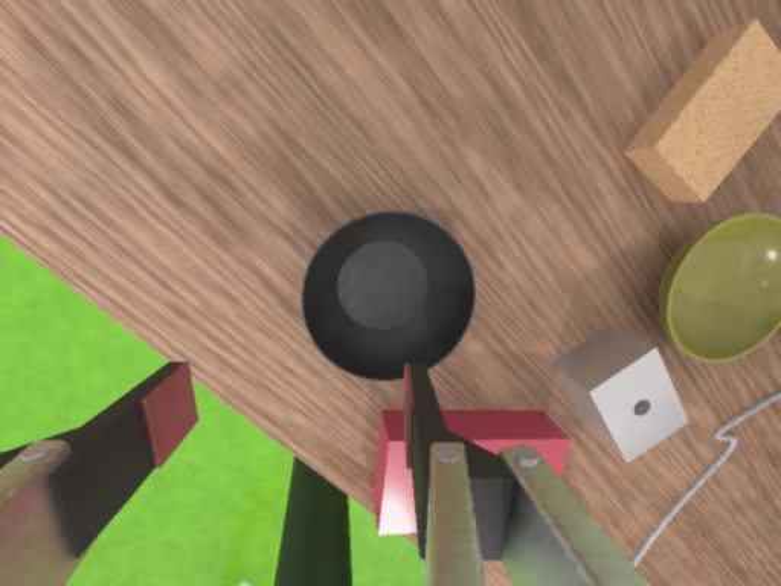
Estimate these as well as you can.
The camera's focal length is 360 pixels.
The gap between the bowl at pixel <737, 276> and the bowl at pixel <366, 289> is 15.6 centimetres.
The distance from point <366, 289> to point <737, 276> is 31.6 centimetres.
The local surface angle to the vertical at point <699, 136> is 90°.
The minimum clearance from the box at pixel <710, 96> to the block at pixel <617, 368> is 10.7 centimetres.
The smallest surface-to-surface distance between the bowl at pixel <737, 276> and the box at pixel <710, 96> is 2.0 centimetres.
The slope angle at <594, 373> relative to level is 90°.
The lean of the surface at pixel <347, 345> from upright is 32°.
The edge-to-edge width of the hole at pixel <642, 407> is 1.4 centimetres.
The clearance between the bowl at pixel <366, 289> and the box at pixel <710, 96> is 15.0 centimetres.
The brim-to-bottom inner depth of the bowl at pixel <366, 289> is 3.9 centimetres.
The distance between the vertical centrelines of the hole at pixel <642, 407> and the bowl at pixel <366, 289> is 21.0 centimetres.
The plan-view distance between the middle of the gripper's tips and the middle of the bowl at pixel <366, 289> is 4.6 centimetres.
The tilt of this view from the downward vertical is 17°.
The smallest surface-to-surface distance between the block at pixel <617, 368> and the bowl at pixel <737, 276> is 2.5 centimetres.
